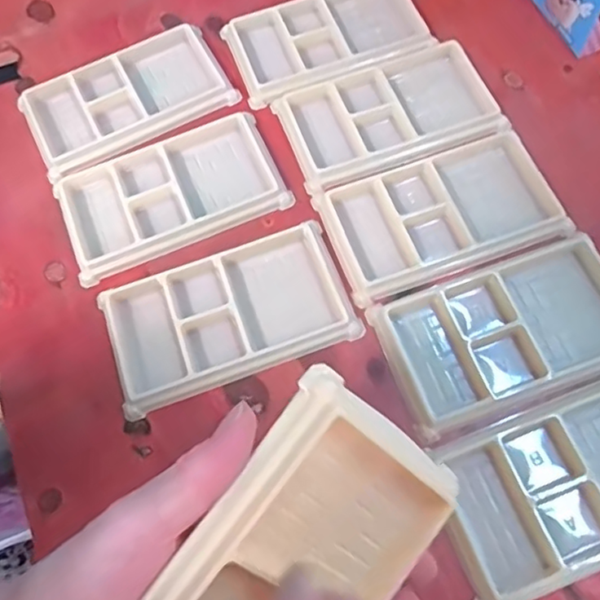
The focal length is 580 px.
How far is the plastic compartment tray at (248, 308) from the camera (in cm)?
33.0
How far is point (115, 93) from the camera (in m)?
0.396
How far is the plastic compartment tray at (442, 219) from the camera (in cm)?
35.0
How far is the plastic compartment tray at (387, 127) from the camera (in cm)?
38.2
